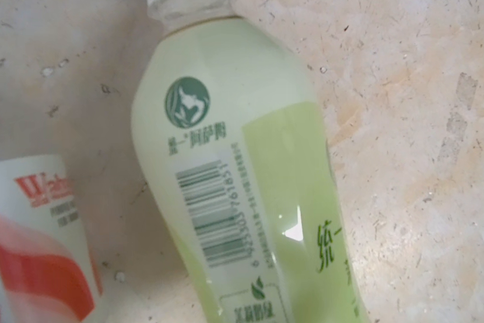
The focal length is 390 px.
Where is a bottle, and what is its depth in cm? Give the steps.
Position in the image: (228, 121)
Edge pixels: (169, 231), (334, 185)
Apparent span = √((334 − 169)² + (231 − 185)²) = 171 px
Real span ≈ 5.0 cm
Depth = focal length × real span / apparent span = 390 × 5.0 / 171 = 11.4 cm
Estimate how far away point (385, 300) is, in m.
0.194
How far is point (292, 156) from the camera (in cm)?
11.0
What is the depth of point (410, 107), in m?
0.200
